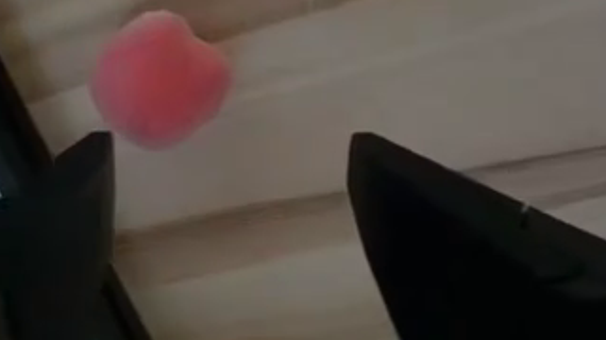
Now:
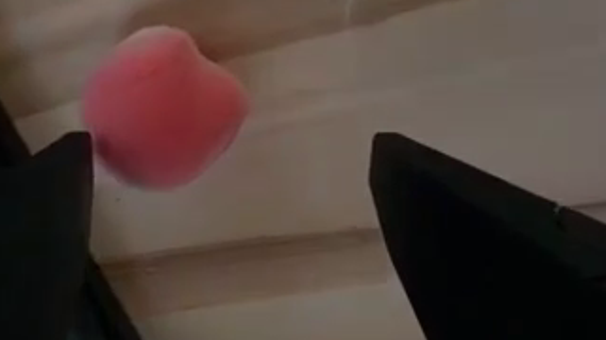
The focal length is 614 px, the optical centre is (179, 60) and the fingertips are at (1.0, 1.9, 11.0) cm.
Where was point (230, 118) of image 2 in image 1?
[218, 93]
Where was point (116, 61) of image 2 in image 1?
[120, 43]
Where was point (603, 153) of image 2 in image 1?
[524, 115]
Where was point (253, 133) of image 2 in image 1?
[238, 106]
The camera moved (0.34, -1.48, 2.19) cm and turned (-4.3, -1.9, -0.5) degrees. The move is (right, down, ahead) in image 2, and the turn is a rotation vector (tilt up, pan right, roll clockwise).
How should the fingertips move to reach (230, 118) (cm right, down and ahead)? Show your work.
In image 1: (218, 93)
Lens distortion: small
With the camera's turn undone = (218, 93) rotated by (4.3, 1.9, 0.5) degrees = (238, 47)
Parallax in y = 47 - 118 = -71 px
Pixels from centre = 47 - 60 = -13 px
Depth = (focal length * move down - pixels from centre * move ahead) / parallax = (614 * (-1.48) - (-13) * 2.19) / (-71) = (-908.72 - (-28.47)) / (-71) = -880.25 / (-71) = 12.4 cm
Right of the camera = (x - centre x) * depth / focal length = (230 - 179) * 12.4 / 614 = 1.0 cm
Down from the camera = (y - centre y) * depth / focal length = (118 - 60) * 12.4 / 614 = 1.2 cm
Offset = (right, down, depth) - fingertips = (1.0, 1.2, 12.4) - (1.0, 1.9, 11.0) = (0.0, -0.7, 1.4) cm
Between the fingers? no
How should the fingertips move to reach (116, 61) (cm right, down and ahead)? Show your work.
In image 1: (120, 43)
Lens distortion: small
With the camera's turn undone = (120, 43) rotated by (4.3, 1.9, 0.5) degrees = (141, -4)
Parallax in y = -4 - 61 = -65 px
Pixels from centre = -4 - 60 = -64 px
Depth = (focal length * move down - pixels from centre * move ahead) / parallax = (614 * (-1.48) - (-64) * 2.19) / (-65) = (-908.72 - (-140.16)) / (-65) = -768.56 / (-65) = 11.8 cm
Right of the camera = (x - centre x) * depth / focal length = (116 - 179) * 11.8 / 614 = -1.2 cm
Down from the camera = (y - centre y) * depth / focal length = (61 - 60) * 11.8 / 614 = 0.0 cm
Offset = (right, down, depth) - fingertips = (-1.2, 0.0, 11.8) - (1.0, 1.9, 11.0) = (-2.2, -1.9, 0.8) cm
Between the fingers? maybe
